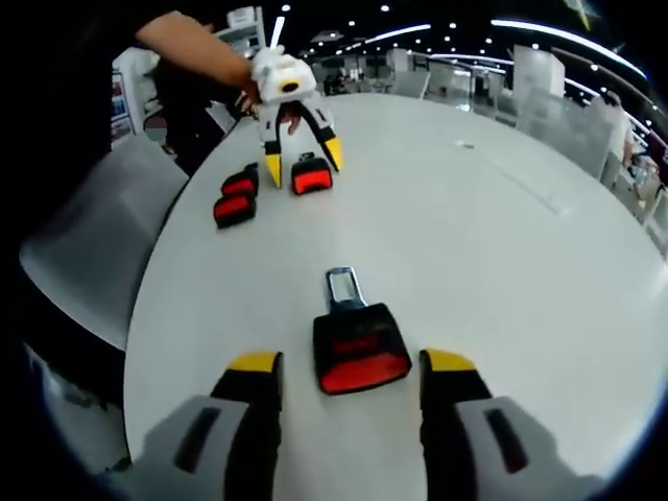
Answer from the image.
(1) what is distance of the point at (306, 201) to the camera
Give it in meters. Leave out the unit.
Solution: 0.261
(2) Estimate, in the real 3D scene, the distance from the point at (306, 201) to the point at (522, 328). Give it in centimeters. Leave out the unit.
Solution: 26.0
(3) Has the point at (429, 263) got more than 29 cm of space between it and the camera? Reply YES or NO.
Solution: NO
